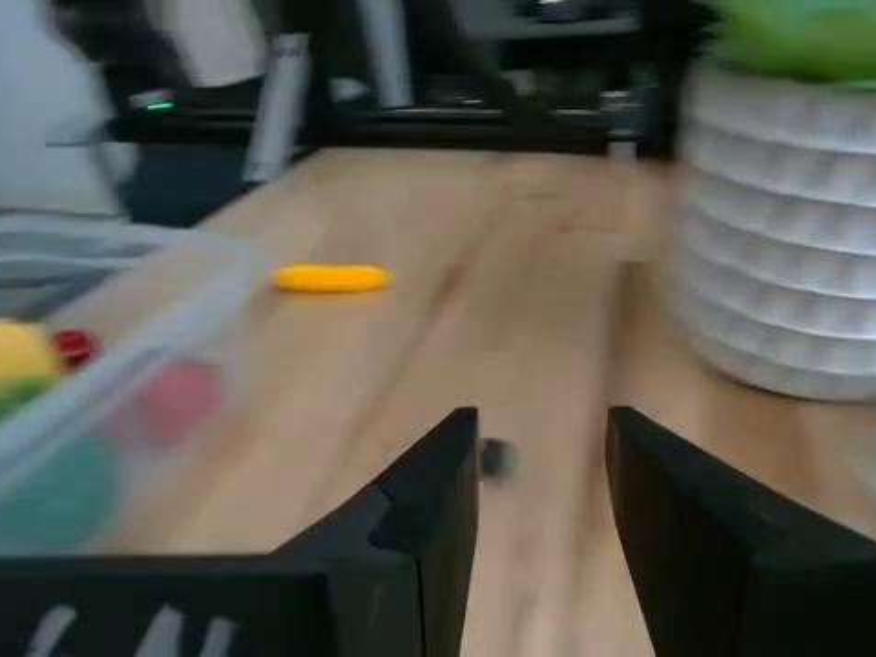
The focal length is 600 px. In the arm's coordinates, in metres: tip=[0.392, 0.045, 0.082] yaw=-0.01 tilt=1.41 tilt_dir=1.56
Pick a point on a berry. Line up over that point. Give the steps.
Berry: at (497, 462)
Going straight down, the gripper lands: below the picture
Error right in the picture ≈ -0.012 m
Error up in the picture ≈ 0.086 m
Picture right, in the arm's axes = (cos(yaw), sin(yaw)) = (cos(-0.01), sin(-0.01)) = (1.000, -0.010)
Picture up, in the arm's axes = (-sin(yaw), cos(yaw)) = (0.010, 1.000)
Move = error right · picture right + error up · picture up = -0.012 · (1.000, -0.010) + 0.086 · (0.010, 1.000) = (-0.011, 0.086) m
Goal = tip + move = (0.392, 0.045) + (-0.011, 0.086) = (0.381, 0.131) m
Length of the move = √((-0.011)² + 0.086²) = 0.087 m
Lined up to begin with (within 0.02 m)? 0.087 ≥ 0.02, so no
